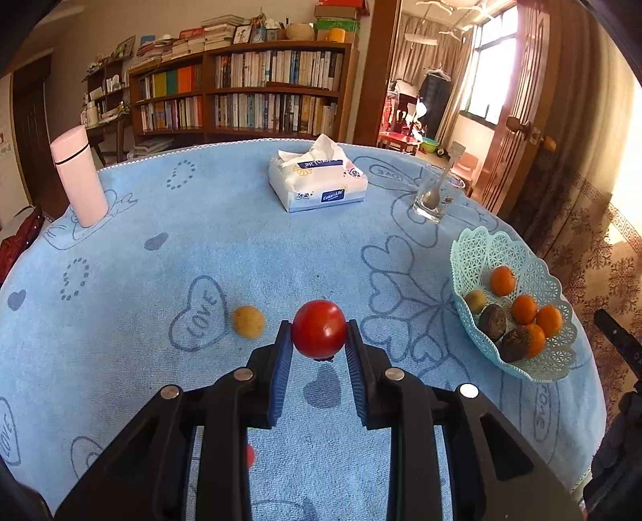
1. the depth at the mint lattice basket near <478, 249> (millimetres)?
about 276 millimetres
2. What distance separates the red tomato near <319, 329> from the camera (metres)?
about 0.107 metres
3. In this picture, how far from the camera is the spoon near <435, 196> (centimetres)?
about 34.1 centimetres
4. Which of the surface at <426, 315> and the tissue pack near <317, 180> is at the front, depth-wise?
the surface at <426, 315>
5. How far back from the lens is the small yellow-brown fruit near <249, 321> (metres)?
about 0.190 metres
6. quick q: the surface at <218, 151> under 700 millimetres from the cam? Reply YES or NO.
YES
